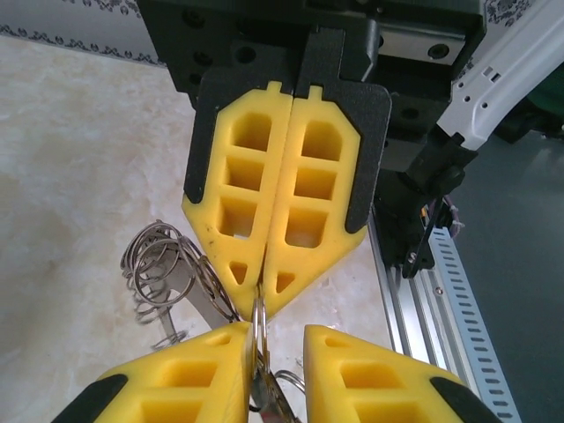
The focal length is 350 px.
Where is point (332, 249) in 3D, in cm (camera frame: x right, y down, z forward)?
(1.5, 0.9, 9.1)

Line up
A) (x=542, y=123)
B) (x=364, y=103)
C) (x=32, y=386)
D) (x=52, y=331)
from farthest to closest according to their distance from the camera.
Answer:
1. (x=542, y=123)
2. (x=52, y=331)
3. (x=32, y=386)
4. (x=364, y=103)

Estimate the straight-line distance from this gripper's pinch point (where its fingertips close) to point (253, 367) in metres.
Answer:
0.010

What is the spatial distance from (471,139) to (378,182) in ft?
0.452

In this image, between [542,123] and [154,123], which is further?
[542,123]

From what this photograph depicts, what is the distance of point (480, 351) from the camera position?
0.395 metres

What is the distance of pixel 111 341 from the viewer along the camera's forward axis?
1.032 ft

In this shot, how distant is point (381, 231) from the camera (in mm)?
463

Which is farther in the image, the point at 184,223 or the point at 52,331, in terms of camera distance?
the point at 184,223

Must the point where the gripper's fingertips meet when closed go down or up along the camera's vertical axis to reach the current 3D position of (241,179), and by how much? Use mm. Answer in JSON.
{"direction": "up", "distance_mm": 44}

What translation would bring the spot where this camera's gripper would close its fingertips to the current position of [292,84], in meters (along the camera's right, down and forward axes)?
(0.004, -0.070, 0.001)

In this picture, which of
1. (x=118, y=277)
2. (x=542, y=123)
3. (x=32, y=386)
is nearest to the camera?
(x=32, y=386)

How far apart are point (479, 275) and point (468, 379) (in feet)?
0.494

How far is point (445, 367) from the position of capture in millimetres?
374

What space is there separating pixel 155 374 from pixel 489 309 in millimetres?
481

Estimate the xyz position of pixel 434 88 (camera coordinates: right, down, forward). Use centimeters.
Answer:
(5.4, -4.3, 11.9)

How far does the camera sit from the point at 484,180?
0.602m

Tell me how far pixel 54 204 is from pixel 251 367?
1.262 ft

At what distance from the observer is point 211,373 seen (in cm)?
7.1

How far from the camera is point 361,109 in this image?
92mm

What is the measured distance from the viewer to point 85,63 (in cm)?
54.6

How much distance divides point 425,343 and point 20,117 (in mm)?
574

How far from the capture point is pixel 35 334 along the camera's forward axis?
0.997ft

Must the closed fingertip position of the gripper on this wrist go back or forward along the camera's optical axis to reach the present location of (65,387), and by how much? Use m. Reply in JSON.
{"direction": "forward", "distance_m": 0.192}

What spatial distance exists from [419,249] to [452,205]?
0.134 m

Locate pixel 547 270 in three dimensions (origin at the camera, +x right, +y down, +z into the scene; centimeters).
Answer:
(39.7, 8.3, 50.1)

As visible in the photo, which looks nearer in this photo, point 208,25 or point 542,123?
point 208,25
